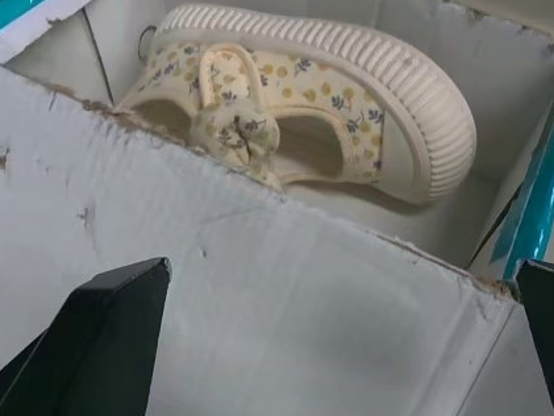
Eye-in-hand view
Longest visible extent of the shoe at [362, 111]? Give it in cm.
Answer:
I'd guess 15.6 centimetres.
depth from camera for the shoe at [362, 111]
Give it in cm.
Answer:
21.4 centimetres or so.
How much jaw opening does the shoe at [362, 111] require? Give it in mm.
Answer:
Just about 73 millimetres.
